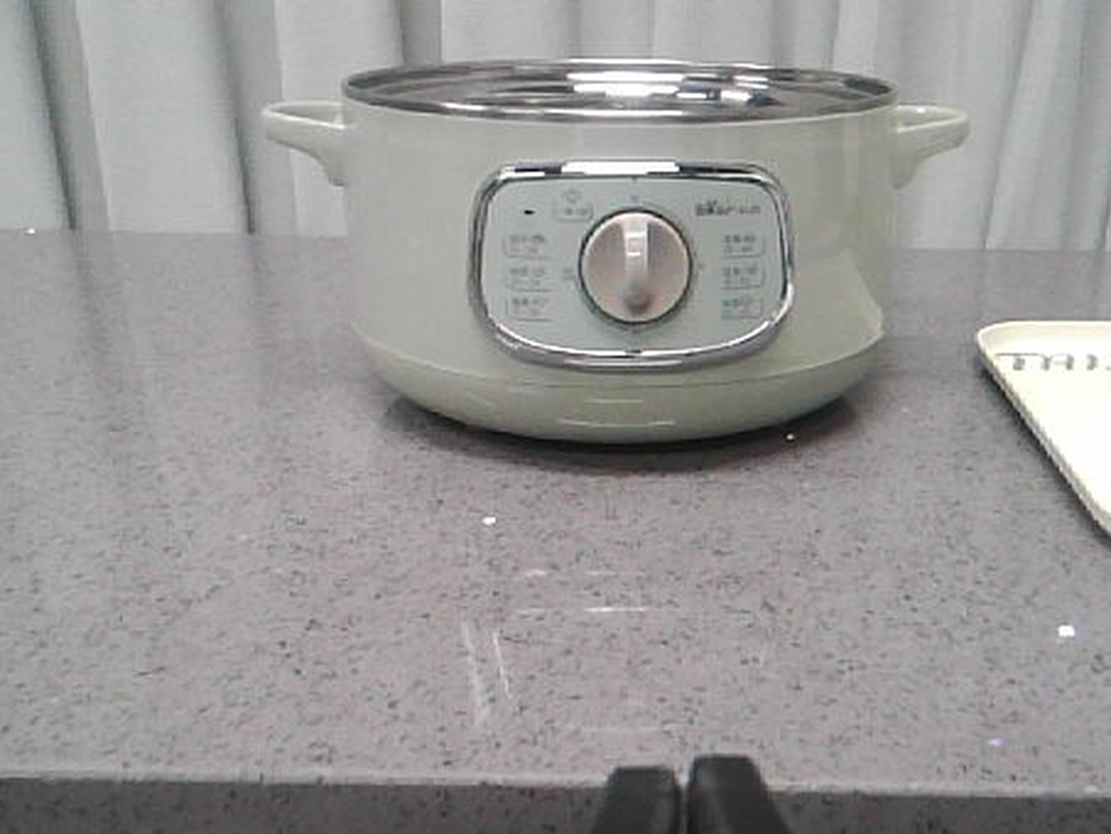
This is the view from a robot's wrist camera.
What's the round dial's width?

1.6 inches

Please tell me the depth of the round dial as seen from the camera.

16.9 inches

